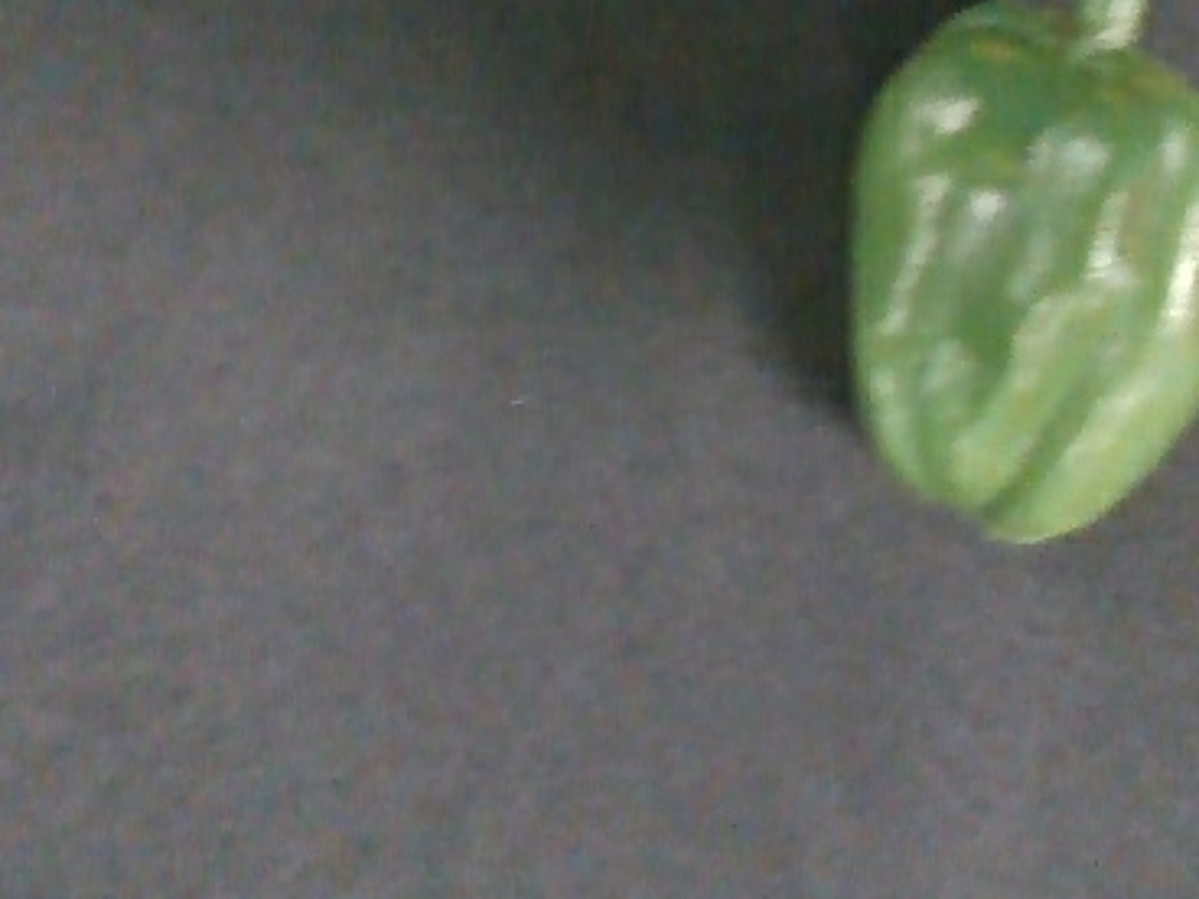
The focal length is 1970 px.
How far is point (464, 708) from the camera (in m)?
0.257
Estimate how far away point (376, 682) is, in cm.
25.7
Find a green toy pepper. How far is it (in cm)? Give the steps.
Position in the image: (1067, 210)
Edge pixels: (900, 71), (1176, 434)
Size in the image = √((1176 - 900)² + (434 - 71)²) = 456 px
True size ≈ 5.1 cm
Depth = focal length × true size / size in the image = 1970 × 5.1 / 456 = 22.0 cm
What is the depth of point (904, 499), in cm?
25.5
